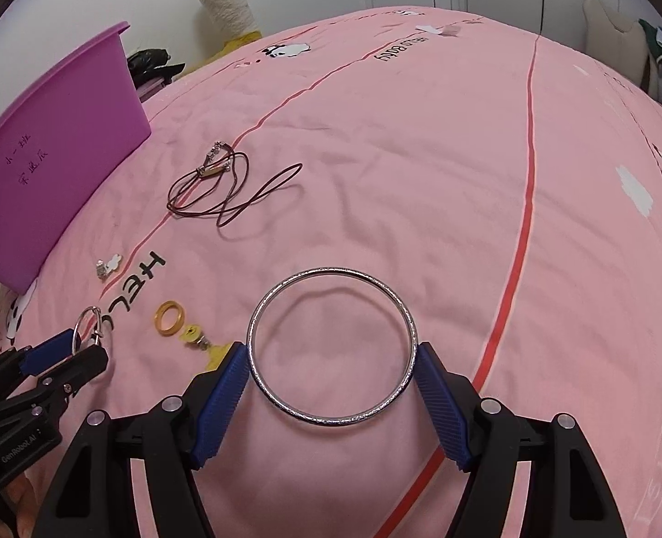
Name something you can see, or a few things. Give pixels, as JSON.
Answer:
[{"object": "plain bangle", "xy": [332, 346]}]

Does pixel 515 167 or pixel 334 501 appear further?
pixel 515 167

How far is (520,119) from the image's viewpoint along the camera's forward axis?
216 millimetres

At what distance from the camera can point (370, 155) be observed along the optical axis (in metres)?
0.199

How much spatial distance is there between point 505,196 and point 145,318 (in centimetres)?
25.5

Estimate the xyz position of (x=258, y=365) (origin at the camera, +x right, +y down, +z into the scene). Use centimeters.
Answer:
(-3.6, 4.7, 13.0)

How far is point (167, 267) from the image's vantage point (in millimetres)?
174

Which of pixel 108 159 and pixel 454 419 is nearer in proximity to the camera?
pixel 454 419

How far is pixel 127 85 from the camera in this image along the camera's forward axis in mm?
234

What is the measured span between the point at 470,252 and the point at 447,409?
98 mm

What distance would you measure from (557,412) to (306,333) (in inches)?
5.32

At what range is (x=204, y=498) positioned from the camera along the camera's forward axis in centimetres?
9.3

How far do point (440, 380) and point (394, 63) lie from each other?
0.401m

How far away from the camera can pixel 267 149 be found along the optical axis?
222 mm

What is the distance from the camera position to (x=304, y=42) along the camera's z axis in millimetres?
433

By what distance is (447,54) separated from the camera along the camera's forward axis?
33.3 centimetres

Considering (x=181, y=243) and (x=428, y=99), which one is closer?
(x=181, y=243)

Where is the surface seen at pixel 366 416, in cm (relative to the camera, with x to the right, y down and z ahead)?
(1.5, 6.2, 10.8)
